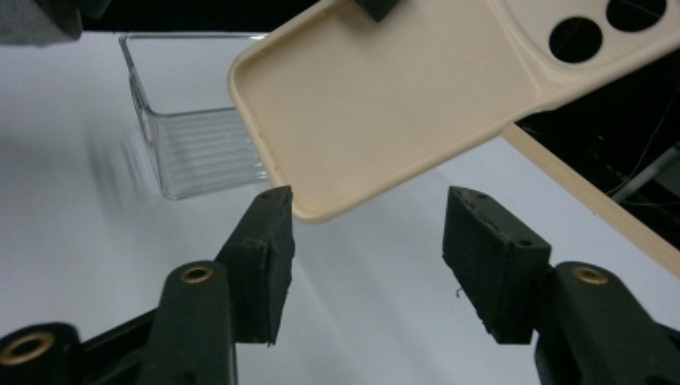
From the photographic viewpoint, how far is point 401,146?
13.8 cm

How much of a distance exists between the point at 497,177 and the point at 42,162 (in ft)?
1.296

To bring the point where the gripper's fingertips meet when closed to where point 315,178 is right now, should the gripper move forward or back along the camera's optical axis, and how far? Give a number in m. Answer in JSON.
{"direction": "forward", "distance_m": 0.034}

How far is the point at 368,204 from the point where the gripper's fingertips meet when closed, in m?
0.179

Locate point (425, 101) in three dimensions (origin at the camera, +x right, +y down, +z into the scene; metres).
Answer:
(0.034, -0.035, 0.136)

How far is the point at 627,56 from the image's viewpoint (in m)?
0.117

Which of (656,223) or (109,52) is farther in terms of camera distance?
(656,223)

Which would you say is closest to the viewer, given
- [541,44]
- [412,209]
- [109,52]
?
[541,44]

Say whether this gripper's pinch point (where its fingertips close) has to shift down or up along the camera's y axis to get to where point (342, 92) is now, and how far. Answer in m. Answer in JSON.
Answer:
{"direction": "up", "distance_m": 0.048}

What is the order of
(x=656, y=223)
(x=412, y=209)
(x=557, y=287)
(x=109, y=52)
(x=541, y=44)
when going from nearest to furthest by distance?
1. (x=557, y=287)
2. (x=541, y=44)
3. (x=412, y=209)
4. (x=109, y=52)
5. (x=656, y=223)

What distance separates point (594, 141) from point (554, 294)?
69.05 inches

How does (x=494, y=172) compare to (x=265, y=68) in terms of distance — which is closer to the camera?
(x=265, y=68)

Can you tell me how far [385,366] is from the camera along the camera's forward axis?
203mm

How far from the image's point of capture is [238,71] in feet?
0.494

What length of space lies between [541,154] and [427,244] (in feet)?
0.956

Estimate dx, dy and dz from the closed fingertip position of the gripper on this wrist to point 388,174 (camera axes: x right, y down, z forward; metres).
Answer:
(0.011, -0.014, 0.026)

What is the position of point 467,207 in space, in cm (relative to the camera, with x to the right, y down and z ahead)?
(3.2, 0.4, 8.8)

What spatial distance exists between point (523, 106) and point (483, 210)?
63 millimetres

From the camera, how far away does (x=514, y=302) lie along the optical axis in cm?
7.1

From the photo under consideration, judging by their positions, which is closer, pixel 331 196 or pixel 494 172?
pixel 331 196

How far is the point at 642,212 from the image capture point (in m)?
1.568

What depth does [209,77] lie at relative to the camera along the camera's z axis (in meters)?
0.357

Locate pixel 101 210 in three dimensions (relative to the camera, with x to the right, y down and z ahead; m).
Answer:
(-0.155, 0.012, 0.226)

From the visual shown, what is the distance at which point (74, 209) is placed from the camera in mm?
222

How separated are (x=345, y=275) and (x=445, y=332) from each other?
0.245ft

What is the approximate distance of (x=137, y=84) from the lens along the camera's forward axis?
0.209 meters
